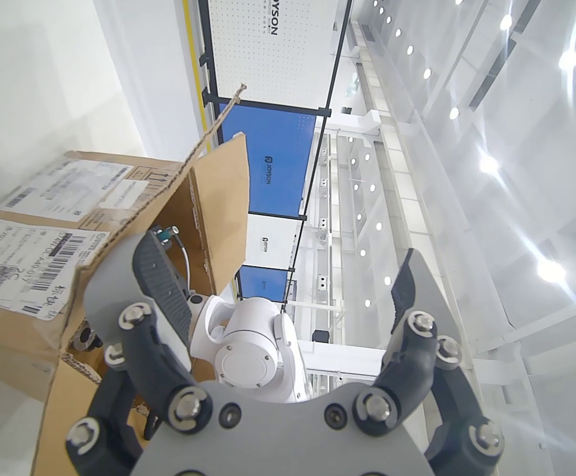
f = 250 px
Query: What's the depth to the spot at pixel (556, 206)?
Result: 3.372 metres.
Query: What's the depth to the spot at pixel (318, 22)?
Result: 1.796 metres.
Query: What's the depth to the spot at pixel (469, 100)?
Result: 4.858 metres.
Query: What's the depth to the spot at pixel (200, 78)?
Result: 2.149 metres.
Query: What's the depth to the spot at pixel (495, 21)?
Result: 4.048 metres.
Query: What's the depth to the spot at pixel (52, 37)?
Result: 0.250 metres.
